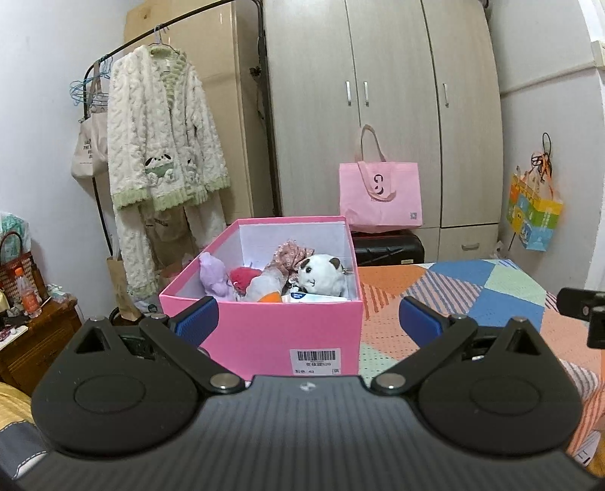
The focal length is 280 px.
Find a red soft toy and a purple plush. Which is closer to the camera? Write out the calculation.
Red soft toy: at (242, 275), depth: about 46.4 cm
Purple plush: at (213, 277), depth: about 33.7 cm
Comparison: 33.7 < 46.4
Answer: purple plush
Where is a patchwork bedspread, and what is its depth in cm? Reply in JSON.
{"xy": [472, 295], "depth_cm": 40.5}
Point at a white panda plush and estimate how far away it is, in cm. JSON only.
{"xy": [323, 273], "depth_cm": 40.5}
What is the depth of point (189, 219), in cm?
122.6
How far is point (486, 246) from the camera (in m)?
1.203
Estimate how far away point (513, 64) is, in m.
0.823
